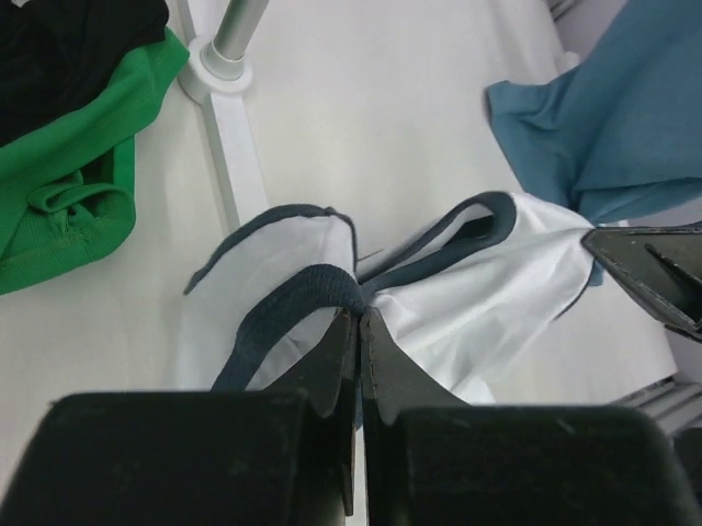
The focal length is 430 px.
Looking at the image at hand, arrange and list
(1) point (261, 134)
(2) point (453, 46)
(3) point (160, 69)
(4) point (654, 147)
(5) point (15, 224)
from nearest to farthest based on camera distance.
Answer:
(5) point (15, 224)
(3) point (160, 69)
(1) point (261, 134)
(4) point (654, 147)
(2) point (453, 46)

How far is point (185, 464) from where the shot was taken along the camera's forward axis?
0.102ft

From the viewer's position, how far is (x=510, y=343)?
0.23 meters

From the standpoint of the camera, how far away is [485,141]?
0.57m

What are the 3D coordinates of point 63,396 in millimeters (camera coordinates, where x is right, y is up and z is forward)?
(-183, -83, 264)

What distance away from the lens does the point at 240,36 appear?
320mm

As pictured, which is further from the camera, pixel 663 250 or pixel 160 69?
pixel 160 69

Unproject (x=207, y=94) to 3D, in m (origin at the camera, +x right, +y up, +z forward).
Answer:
(-0.122, 0.139, 0.351)

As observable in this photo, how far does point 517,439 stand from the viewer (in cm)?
3.2

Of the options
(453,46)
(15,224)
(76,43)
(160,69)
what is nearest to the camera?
(15,224)

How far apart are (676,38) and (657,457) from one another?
0.68m

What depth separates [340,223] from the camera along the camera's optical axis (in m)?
0.17

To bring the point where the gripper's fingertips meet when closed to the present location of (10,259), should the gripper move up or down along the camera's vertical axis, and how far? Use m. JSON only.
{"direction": "up", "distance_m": 0.021}

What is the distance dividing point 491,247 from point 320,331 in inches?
5.48

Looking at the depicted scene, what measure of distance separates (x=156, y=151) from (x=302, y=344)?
26.4cm

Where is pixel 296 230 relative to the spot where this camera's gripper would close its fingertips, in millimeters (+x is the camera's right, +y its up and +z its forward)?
(-23, 32, 12)

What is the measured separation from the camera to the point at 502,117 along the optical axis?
0.59 metres

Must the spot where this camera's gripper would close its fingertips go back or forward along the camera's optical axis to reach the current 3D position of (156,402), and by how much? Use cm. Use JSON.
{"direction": "back", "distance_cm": 11.5}

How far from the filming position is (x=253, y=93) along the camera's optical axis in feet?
1.30

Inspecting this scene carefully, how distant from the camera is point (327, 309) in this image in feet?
0.46

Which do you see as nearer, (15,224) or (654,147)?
(15,224)

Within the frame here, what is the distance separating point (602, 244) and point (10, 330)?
0.37m

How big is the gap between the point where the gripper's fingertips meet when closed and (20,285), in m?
0.18

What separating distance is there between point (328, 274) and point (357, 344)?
36 millimetres

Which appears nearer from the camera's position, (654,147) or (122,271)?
(122,271)

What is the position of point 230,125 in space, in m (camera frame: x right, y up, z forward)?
(-0.103, 0.114, 0.352)

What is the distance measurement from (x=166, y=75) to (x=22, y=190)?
12.9 cm
